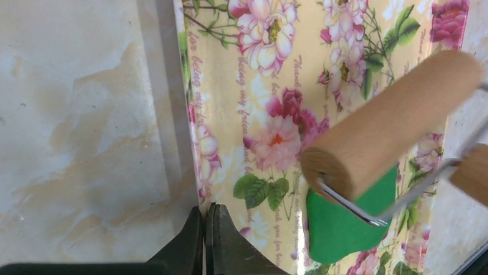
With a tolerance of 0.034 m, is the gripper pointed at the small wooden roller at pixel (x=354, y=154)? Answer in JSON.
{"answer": false}
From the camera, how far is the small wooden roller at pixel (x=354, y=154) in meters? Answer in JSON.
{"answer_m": 0.129}
